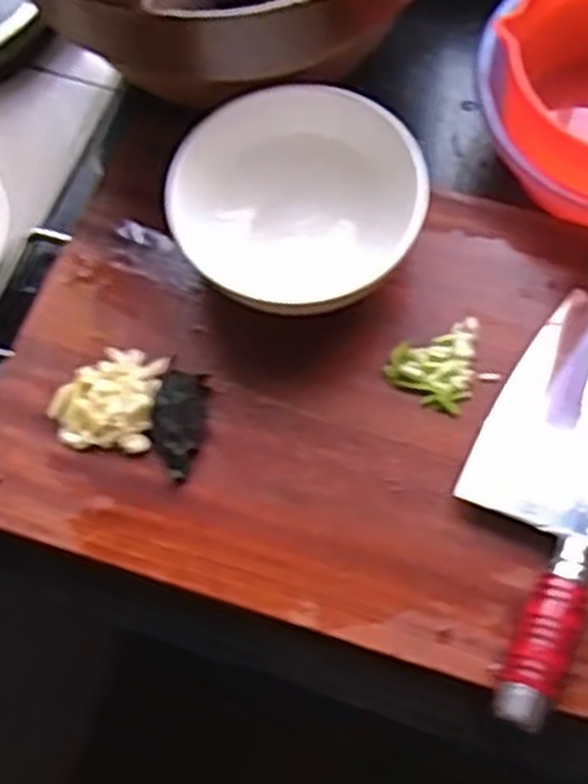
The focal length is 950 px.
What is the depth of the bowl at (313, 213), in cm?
58.4
